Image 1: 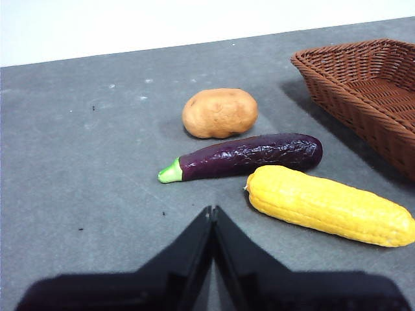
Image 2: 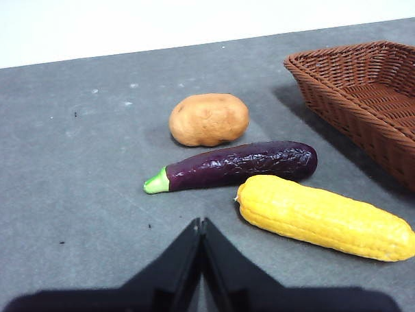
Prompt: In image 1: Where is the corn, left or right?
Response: right

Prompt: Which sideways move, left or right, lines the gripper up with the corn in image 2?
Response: right

